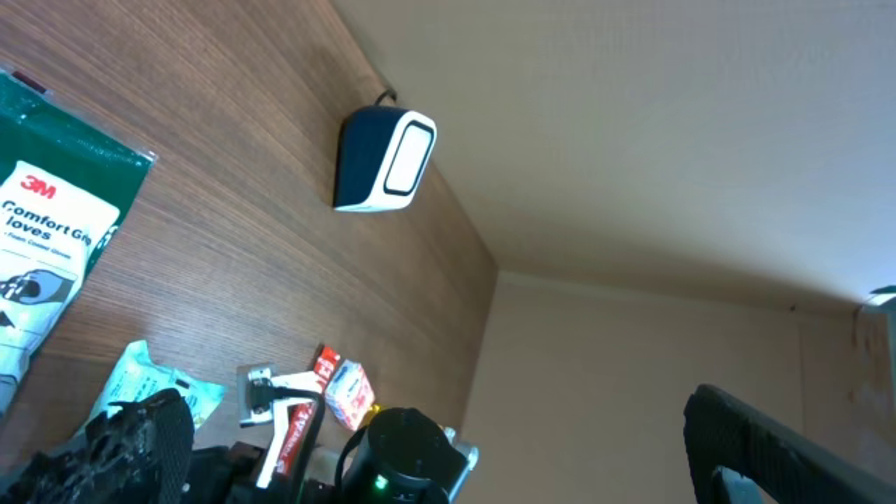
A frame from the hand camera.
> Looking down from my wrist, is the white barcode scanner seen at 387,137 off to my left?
Yes.
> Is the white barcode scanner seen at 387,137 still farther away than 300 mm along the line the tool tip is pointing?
Yes.
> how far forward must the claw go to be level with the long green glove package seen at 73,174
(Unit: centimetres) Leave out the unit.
18.6
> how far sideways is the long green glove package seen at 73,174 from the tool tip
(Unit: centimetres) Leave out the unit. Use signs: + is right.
-22.0
